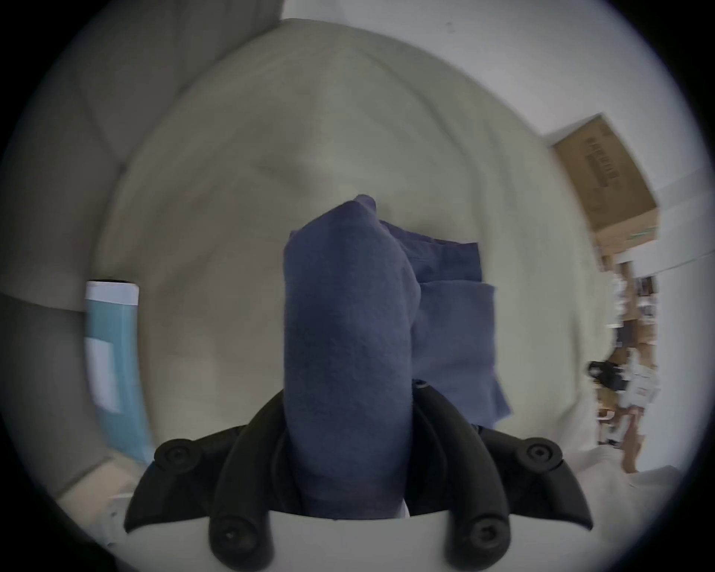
Q1. distance from the surface at <457, 226> to the surface at <449, 224> in m? Number only.
A1. 0.013

Q2. I'd like to know the distance between the surface at <283, 129> and the surface at <439, 311>. (in m) Number only.
A2. 0.250

Q3. depth of the surface at <449, 224>
(in m) Number only.
A3. 0.220

Q4. Tell me the distance between the camera and the surface at <464, 387>. (in m) Number only.
A4. 0.178

